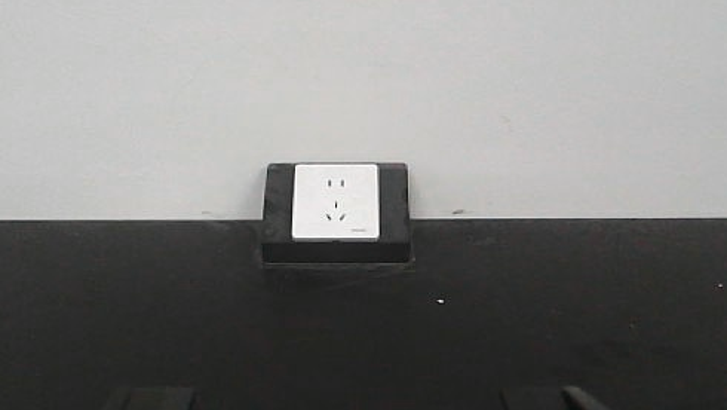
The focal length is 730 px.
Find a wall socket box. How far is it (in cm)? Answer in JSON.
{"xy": [333, 213], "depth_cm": 72.6}
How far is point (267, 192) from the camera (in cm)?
74.7
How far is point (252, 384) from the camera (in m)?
0.578
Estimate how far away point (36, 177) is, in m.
0.785
